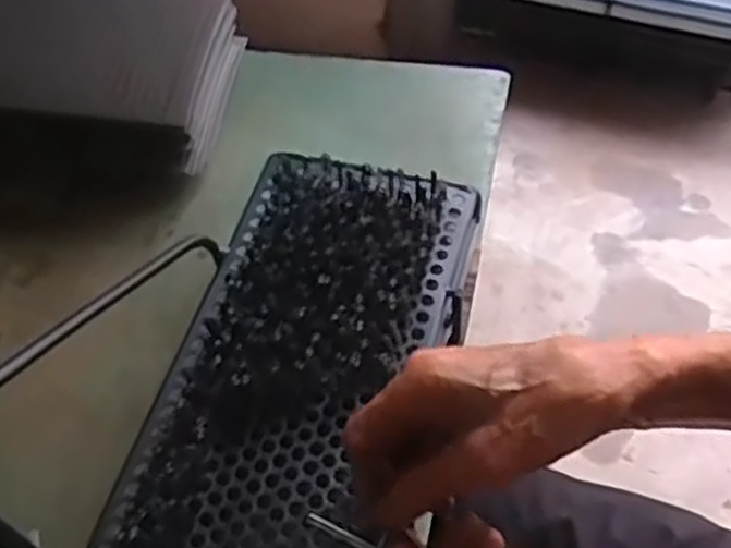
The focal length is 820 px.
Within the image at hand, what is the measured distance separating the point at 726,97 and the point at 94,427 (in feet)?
4.334

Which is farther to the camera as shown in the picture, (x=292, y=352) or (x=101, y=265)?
(x=101, y=265)

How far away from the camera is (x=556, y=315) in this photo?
1266 mm

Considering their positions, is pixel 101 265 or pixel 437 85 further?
pixel 437 85

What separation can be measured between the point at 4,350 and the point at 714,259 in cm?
111.8

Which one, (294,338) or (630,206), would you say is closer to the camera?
(294,338)

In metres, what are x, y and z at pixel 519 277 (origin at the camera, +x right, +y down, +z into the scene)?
(0.245, 0.006, 1.309)

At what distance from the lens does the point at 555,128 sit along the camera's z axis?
1556 millimetres

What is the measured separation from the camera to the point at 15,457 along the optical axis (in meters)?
0.497

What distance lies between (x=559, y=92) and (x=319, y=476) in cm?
135.7

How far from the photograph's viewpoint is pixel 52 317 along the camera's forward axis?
608 mm

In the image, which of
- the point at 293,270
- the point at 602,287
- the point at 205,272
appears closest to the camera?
the point at 293,270

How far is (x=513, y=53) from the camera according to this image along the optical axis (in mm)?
1627

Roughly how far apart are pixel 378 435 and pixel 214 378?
125mm

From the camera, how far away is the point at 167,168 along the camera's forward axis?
2.054 feet

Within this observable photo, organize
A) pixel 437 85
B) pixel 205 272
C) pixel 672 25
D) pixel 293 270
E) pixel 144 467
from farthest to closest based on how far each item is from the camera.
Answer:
pixel 672 25 → pixel 437 85 → pixel 205 272 → pixel 293 270 → pixel 144 467

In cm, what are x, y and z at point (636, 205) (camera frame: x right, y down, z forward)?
(46.3, -11.6, 141.1)

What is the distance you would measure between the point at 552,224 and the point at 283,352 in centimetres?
100.7

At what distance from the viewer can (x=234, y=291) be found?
484 millimetres

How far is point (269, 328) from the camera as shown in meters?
0.463

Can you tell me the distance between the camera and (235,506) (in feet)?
1.401

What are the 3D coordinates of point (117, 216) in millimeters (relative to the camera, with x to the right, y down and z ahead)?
(-191, -44, 633)

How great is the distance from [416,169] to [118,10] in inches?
10.71
